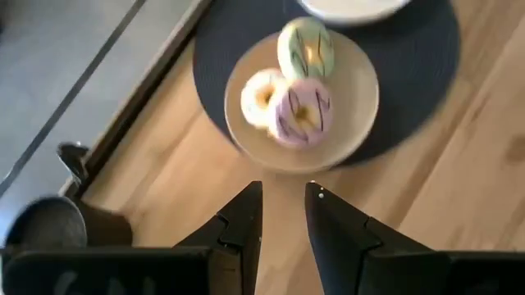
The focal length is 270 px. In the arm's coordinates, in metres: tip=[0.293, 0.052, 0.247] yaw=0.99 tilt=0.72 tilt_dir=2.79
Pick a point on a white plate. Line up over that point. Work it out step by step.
White plate: at (343, 15)
Where the gripper would land: (311, 229)
Offset right in the picture ≈ 0.066 m
Offset up in the picture ≈ 0.295 m
Picture right, in the arm's axes = (cos(yaw), sin(yaw)) = (cos(0.99), sin(0.99)) = (0.549, 0.836)
Picture up, in the arm's axes = (-sin(yaw), cos(yaw)) = (-0.836, 0.549)
Move = offset right * picture right + offset up * picture up = 0.066 * (0.549, 0.836) + 0.295 * (-0.836, 0.549) = (-0.210, 0.217) m
Target = tip + move = (0.293, 0.052) + (-0.210, 0.217) = (0.083, 0.269) m
Length of the move = sqrt((-0.210)^2 + 0.217^2) = 0.302 m
Lined up before moving (within 0.02 m)? 0.302 >= 0.02, so no
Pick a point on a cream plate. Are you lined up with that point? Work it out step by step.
Cream plate: at (350, 83)
Where the gripper would land: (311, 229)
Offset right in the picture ≈ 0.064 m
Offset up in the picture ≈ 0.185 m
Picture right, in the arm's axes = (cos(yaw), sin(yaw)) = (cos(0.99), sin(0.99)) = (0.549, 0.836)
Picture up, in the arm's axes = (-sin(yaw), cos(yaw)) = (-0.836, 0.549)
Move = offset right * picture right + offset up * picture up = 0.064 * (0.549, 0.836) + 0.185 * (-0.836, 0.549) = (-0.120, 0.155) m
Target = tip + move = (0.293, 0.052) + (-0.120, 0.155) = (0.173, 0.207) m
Length of the move = sqrt((-0.120)^2 + 0.155^2) = 0.196 m
Lined up (within 0.02 m)? 0.196 >= 0.02, so no
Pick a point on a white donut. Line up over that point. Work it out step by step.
White donut: at (267, 80)
Where the gripper would land: (311, 229)
Offset right in the picture ≈ -0.045 m
Offset up in the picture ≈ 0.189 m
Picture right, in the arm's axes = (cos(yaw), sin(yaw)) = (cos(0.99), sin(0.99)) = (0.549, 0.836)
Picture up, in the arm's axes = (-sin(yaw), cos(yaw)) = (-0.836, 0.549)
Move = offset right * picture right + offset up * picture up = -0.045 * (0.549, 0.836) + 0.189 * (-0.836, 0.549) = (-0.183, 0.066) m
Target = tip + move = (0.293, 0.052) + (-0.183, 0.066) = (0.110, 0.118) m
Length of the move = sqrt((-0.183)^2 + 0.066^2) = 0.195 m
Lined up before moving (within 0.02 m)? 0.195 >= 0.02, so no
